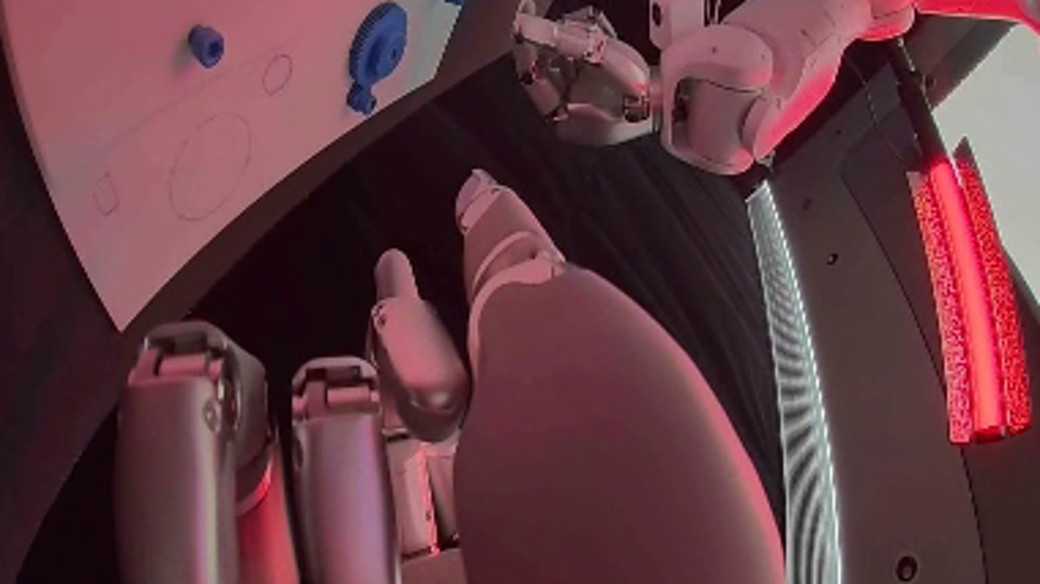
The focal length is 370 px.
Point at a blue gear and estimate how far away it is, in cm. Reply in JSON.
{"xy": [380, 42], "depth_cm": 24.6}
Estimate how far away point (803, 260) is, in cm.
161.5
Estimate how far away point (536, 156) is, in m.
1.16
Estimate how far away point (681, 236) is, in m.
1.50
